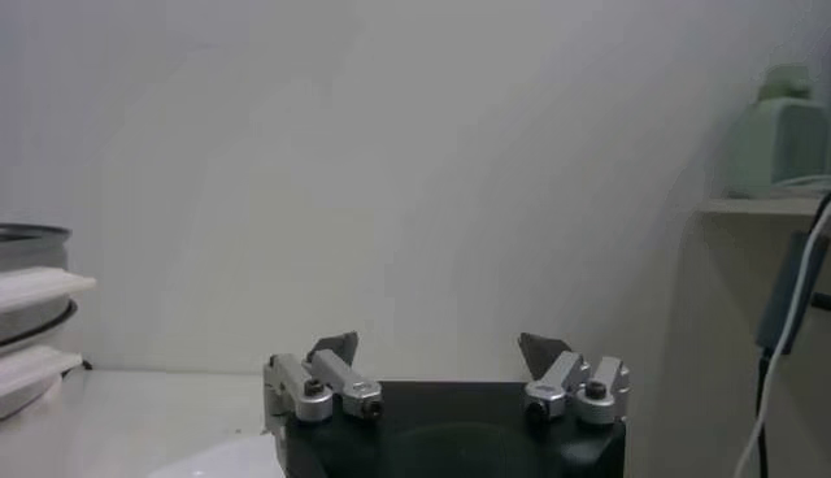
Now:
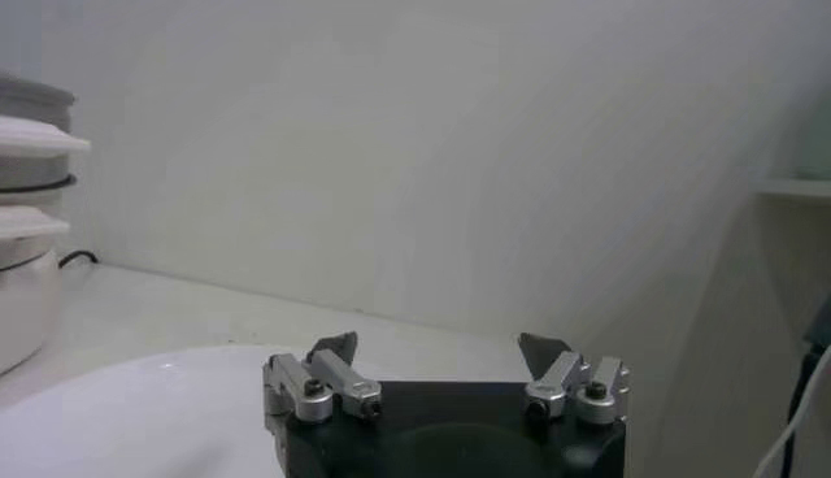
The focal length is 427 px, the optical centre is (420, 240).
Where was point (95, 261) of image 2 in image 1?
[90, 368]
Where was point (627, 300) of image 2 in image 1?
[604, 327]
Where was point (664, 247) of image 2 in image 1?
[628, 273]
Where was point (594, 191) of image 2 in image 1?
[556, 233]
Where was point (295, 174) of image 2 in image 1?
[278, 256]
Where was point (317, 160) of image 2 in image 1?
[297, 240]
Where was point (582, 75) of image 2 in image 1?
[528, 132]
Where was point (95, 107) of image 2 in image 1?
[78, 219]
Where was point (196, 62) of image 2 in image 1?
[172, 166]
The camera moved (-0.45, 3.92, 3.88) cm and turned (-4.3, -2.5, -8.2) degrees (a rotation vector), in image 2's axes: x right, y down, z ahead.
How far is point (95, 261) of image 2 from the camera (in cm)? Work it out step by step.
Match in image 1: (90, 368)
Lens distortion: small
Without the rotation = (90, 368) rotated by (4.3, 2.5, 8.2) degrees = (112, 286)
Disparity in y = 286 - 261 = 25 px
Pixels from centre = 286 - 240 = 46 px
Depth = (focal length * move down - pixels from centre * move ahead) / disparity = (427 * 3.92 - 46 * 3.88) / 25 = (1673.84 - 178.48) / 25 = 1495.36 / 25 = 59.8 cm
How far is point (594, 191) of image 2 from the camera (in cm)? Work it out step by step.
Match in image 1: (556, 233)
Lens distortion: small
Without the rotation = (556, 233) rotated by (4.3, 2.5, 8.2) degrees = (579, 222)
Disparity in y = 222 - 191 = 31 px
Pixels from centre = 222 - 240 = -18 px
Depth = (focal length * move down - pixels from centre * move ahead) / disparity = (427 * 3.92 - (-18) * 3.88) / 31 = (1673.84 - (-69.84)) / 31 = 1743.68 / 31 = 56.2 cm
